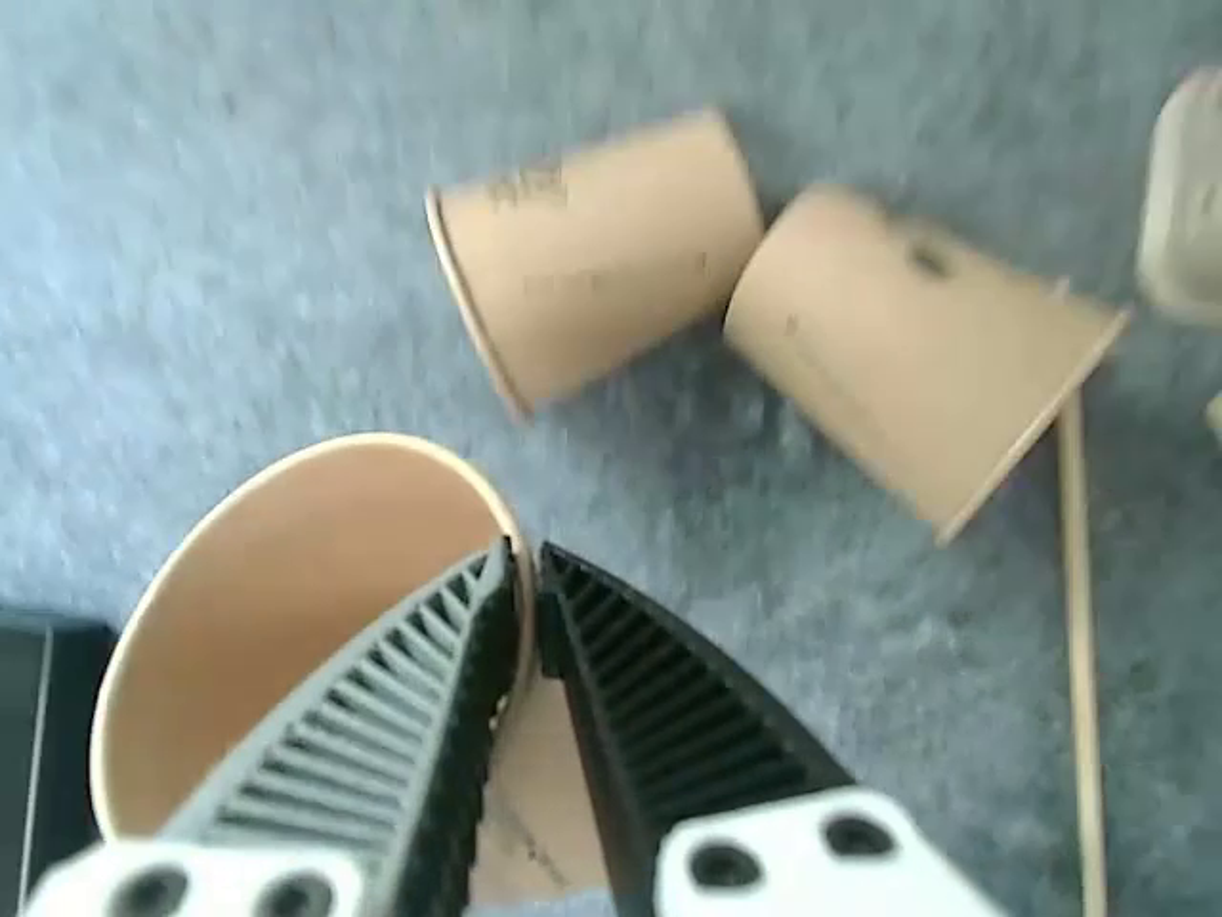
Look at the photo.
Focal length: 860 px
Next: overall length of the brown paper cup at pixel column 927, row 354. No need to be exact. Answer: ~89 mm
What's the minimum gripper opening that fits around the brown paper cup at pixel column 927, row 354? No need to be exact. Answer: ~62 mm
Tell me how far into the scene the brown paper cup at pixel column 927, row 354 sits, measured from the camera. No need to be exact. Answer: ~221 mm
